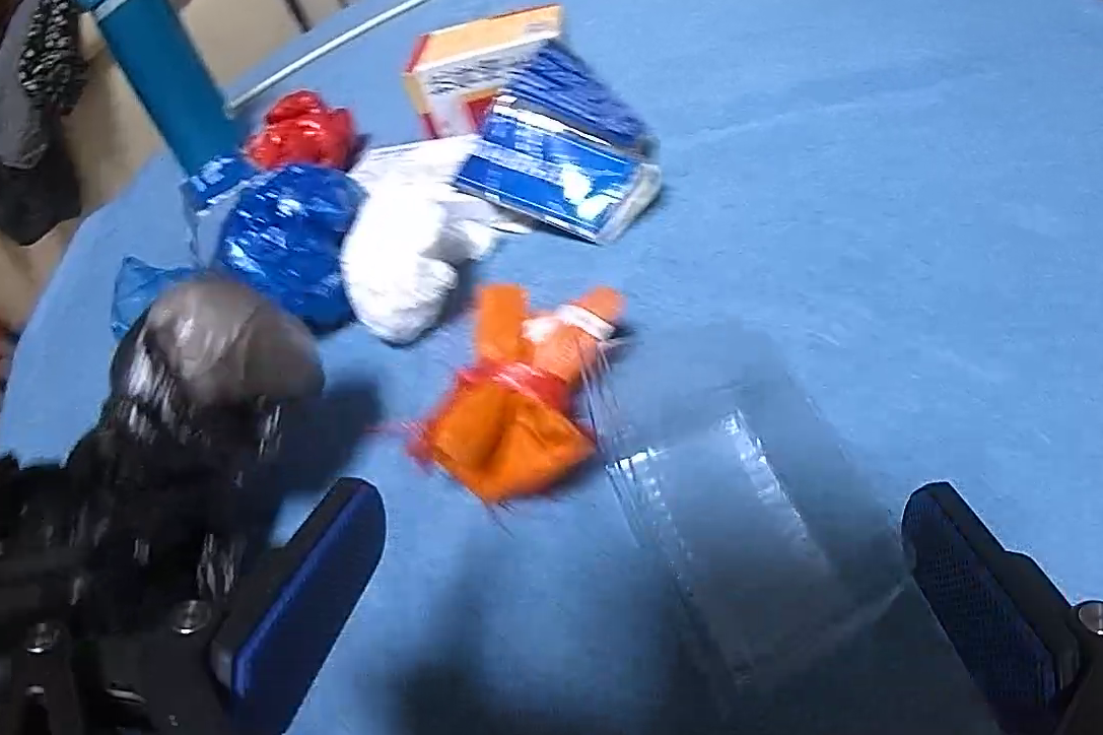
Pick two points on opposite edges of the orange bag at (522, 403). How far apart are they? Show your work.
Physical size ≈ 6.2 cm
Opposite edges: (479, 498), (568, 303)
Size in the image = √((568 - 479)² + (498 - 303)²) = 214 px
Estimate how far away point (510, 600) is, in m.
0.151
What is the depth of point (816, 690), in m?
0.119
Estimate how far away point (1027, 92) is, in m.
0.247
